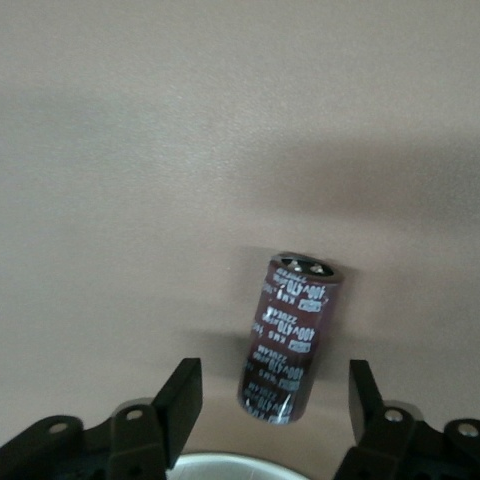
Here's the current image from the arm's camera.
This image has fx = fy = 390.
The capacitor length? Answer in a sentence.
I'd put the capacitor at 6.6 centimetres.
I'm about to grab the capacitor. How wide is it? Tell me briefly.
Around 2.7 centimetres, I'd say.
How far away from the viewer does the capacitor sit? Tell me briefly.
Depth: 14.3 centimetres.
